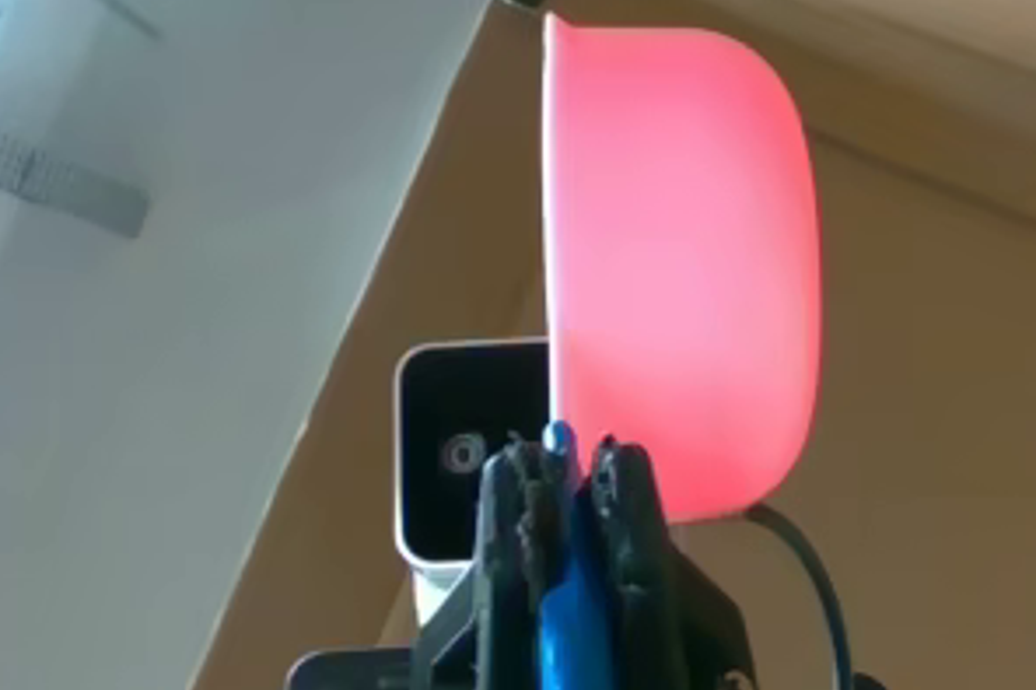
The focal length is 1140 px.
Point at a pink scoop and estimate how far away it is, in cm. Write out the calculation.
Location: (684, 201)
Edge pixels: (677, 30), (688, 520)
Apparent size = sqrt((688 - 677)**2 + (520 - 30)**2) = 490 px
True size ~ 6.2 cm
Distance = focal length * true size / apparent size = 1140 * 6.2 / 490 = 14.4 cm
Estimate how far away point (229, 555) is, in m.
2.158
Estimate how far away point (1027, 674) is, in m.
0.825
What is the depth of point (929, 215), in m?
0.867
